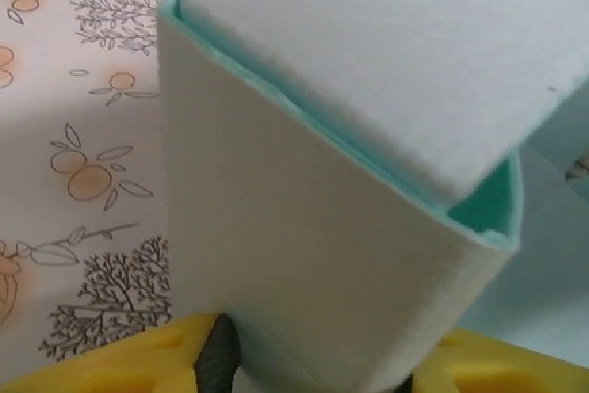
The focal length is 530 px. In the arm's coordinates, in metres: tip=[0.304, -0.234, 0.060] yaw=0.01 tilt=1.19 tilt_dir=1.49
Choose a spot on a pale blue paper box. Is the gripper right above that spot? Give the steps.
Pale blue paper box: pixel (398, 88)
Where the gripper would land: (304, 336)
Error right in the image ~ -0.003 m
Error up in the image ~ 0.003 m
Image right, in the arm's axes = (cos(yaw), sin(yaw)) = (cos(0.01), sin(0.01)) = (1.000, 0.010)
Image up, in the arm's axes = (-sin(yaw), cos(yaw)) = (-0.010, 1.000)
Move = error right * image right + error up * image up = -0.003 * (1.000, 0.010) + 0.003 * (-0.010, 1.000) = (-0.003, 0.003) m
New position = tip + move = (0.304, -0.234) + (-0.003, 0.003) = (0.301, -0.231) m
Length of the move = sqrt((-0.003)**2 + 0.003**2) = 0.004 m
Lined up (within 0.02 m)? 0.004 < 0.02, so yes
